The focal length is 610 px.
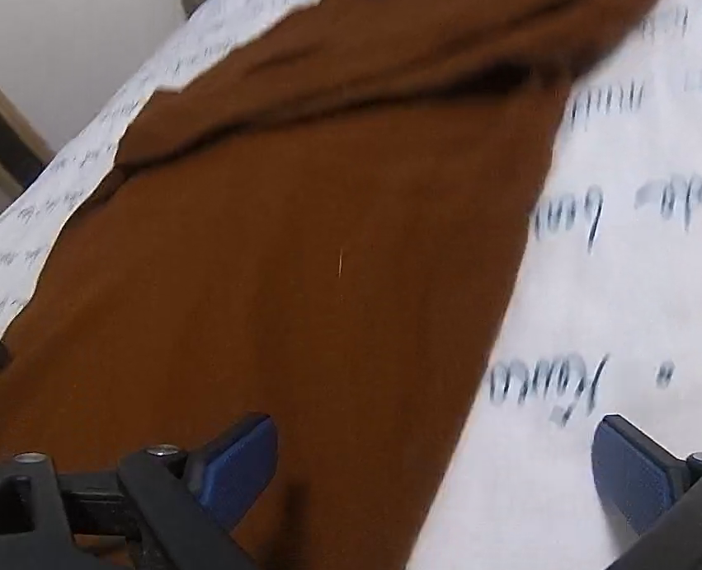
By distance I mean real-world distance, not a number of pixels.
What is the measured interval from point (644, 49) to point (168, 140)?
1.144ft

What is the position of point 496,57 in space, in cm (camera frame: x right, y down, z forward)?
(6.5, -10.6, 26.6)

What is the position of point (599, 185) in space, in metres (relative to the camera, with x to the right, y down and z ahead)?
(0.089, -0.036, 0.208)

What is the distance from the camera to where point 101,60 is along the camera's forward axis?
48.45 inches

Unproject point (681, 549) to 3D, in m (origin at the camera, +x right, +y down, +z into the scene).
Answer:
(0.039, 0.033, 0.062)

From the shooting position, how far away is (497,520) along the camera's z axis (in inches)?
5.93

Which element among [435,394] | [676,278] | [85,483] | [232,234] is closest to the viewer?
[85,483]

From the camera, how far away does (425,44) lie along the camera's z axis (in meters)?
0.338

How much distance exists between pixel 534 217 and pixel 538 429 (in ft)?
0.284

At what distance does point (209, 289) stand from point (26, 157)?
1.003 m

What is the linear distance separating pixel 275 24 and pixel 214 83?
9.3cm

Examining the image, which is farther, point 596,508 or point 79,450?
point 79,450

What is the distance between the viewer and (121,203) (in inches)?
18.15

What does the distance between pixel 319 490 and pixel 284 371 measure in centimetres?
5.7

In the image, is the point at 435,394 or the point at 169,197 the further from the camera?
the point at 169,197

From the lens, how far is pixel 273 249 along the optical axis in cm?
28.9

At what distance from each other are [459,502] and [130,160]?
0.412m

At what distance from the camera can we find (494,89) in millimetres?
277

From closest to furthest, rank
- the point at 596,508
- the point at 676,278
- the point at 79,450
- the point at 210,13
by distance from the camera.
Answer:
the point at 596,508, the point at 676,278, the point at 79,450, the point at 210,13

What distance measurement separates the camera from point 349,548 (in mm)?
166

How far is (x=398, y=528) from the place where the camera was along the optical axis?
0.535ft

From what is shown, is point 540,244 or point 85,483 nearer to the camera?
point 85,483

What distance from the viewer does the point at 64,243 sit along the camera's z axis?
0.470 m
